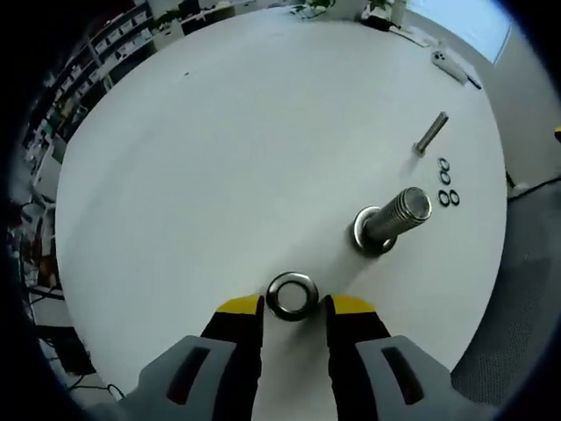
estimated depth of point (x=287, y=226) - 14.5cm
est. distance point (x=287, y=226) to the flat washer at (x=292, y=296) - 5.3cm
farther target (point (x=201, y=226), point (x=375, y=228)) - point (x=201, y=226)
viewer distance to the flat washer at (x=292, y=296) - 12.5cm
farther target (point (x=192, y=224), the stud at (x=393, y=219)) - point (x=192, y=224)
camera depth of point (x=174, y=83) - 23.8cm
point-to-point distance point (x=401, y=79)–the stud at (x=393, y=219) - 31.2cm
